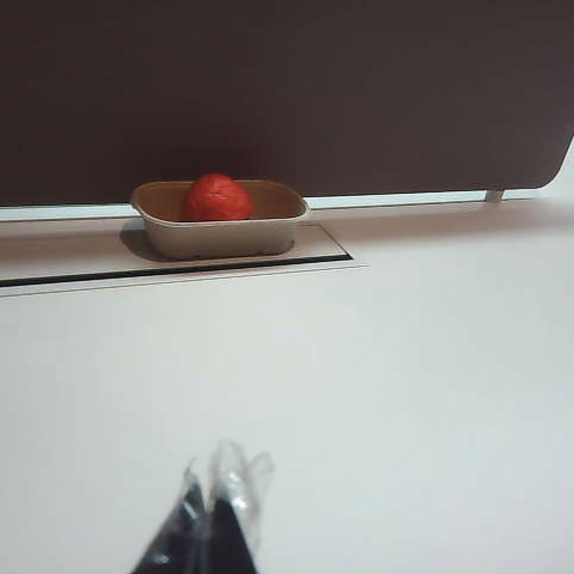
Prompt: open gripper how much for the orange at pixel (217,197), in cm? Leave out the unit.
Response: 6.8

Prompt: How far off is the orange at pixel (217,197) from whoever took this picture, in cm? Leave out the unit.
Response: 55.0

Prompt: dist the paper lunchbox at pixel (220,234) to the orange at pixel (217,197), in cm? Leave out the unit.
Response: 3.8

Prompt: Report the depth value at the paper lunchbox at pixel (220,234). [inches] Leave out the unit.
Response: 21.8

